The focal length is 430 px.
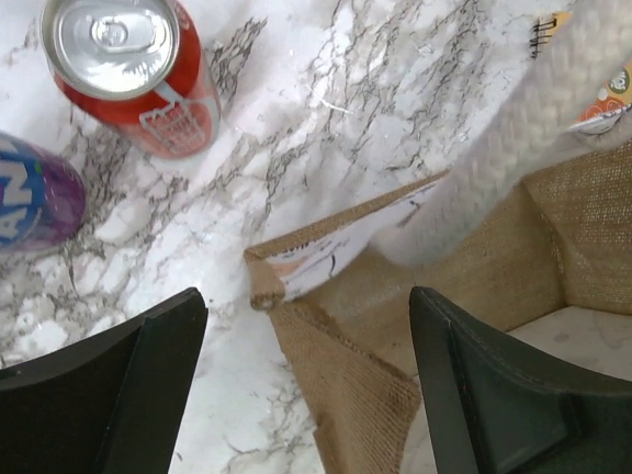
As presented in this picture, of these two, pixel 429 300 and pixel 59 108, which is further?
pixel 59 108

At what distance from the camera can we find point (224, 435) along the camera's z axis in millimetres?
295

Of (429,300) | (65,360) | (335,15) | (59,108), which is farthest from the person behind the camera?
(335,15)

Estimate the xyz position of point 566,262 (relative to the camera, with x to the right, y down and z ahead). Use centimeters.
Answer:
(18.2, 1.9, 30.5)

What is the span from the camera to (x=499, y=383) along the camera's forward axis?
7.4 centimetres

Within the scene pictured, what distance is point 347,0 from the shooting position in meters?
0.306

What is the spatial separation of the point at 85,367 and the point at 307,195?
0.231m

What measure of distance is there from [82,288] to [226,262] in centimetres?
9.4

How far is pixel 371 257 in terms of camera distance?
0.306m

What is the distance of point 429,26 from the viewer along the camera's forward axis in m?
0.312

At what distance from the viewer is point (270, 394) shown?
0.298m

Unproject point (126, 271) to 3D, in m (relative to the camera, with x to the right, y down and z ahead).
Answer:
(-0.126, 0.023, 0.288)

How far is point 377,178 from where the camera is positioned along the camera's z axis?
30.8 cm

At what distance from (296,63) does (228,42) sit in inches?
1.89

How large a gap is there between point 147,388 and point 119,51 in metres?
0.141

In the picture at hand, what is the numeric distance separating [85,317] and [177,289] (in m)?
0.062

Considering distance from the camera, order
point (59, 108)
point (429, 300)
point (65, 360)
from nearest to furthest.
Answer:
point (65, 360) < point (429, 300) < point (59, 108)

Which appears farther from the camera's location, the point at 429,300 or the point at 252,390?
the point at 252,390

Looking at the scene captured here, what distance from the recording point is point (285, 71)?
0.986 feet

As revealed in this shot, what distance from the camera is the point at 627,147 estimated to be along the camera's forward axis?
8.39 inches

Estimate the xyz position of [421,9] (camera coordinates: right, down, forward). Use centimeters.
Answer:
(7.7, -16.6, 31.2)

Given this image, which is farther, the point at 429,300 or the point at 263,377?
the point at 263,377

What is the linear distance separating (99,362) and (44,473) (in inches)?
0.82
